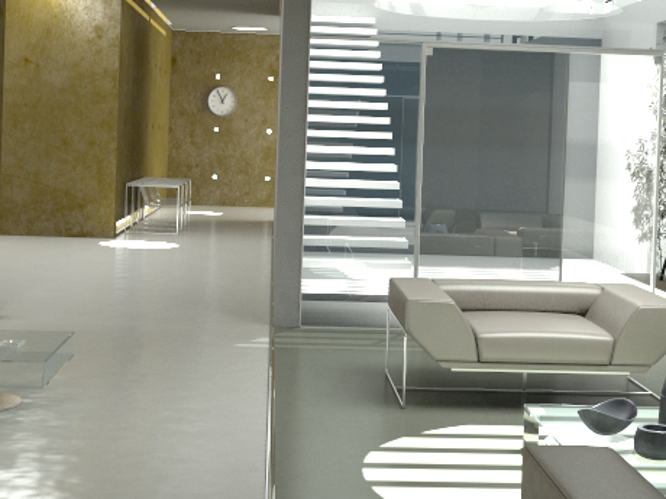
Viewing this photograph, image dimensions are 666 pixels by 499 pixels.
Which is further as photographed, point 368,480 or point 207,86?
point 207,86

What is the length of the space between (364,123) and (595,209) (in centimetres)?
181

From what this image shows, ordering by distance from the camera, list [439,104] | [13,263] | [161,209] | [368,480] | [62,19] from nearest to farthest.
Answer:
[368,480], [439,104], [13,263], [62,19], [161,209]

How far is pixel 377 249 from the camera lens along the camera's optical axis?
9385mm

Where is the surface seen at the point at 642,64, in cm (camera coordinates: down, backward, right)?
(-136, -931, 227)

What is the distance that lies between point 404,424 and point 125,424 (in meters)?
1.34

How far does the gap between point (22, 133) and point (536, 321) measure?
10.7m

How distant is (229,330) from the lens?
9.14 metres

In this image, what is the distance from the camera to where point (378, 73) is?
30.4 feet

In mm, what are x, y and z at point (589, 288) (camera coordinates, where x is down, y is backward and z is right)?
(226, -7451, 1493)

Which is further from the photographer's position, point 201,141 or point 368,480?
point 201,141

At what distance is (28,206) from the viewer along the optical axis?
16.3 m

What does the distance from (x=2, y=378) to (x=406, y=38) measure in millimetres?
4257

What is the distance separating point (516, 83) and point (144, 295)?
12.1 feet

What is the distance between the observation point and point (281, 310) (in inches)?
370

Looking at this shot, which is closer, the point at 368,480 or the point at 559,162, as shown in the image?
the point at 368,480

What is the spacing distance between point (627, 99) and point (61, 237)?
8927mm

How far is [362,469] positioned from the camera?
5472 mm

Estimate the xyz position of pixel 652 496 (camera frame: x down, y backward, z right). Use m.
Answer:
(0.58, -3.04, 0.75)

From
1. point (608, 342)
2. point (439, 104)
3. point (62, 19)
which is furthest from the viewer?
point (62, 19)

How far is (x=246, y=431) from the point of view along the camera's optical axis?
6.09 meters

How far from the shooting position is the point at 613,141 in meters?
9.35

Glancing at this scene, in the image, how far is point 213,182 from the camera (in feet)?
79.8
